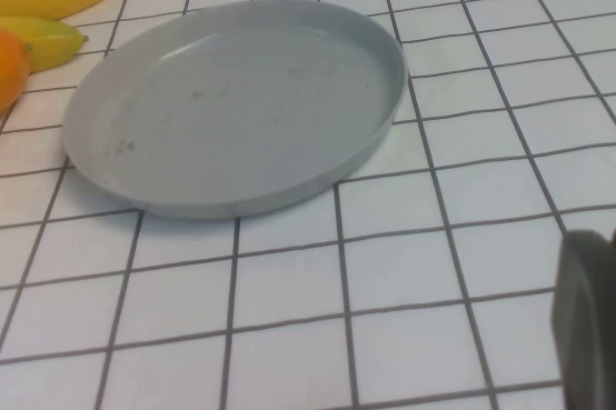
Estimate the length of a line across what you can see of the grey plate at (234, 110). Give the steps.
Real size ≈ 18.7 cm
Edges: (64, 144), (405, 76)
Size in the image = √((405 - 64)² + (144 - 76)²) = 348 px
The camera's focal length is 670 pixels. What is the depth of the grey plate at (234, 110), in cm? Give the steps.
Distance from the camera = focal length · real size / size in the image = 670 · 18.7 / 348 = 36.0 cm
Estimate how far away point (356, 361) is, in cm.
26.0
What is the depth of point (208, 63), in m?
0.430
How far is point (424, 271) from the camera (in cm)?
28.9
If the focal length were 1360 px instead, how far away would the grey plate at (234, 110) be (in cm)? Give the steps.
Distance from the camera = focal length · real size / size in the image = 1360 · 18.7 / 348 = 73.1 cm
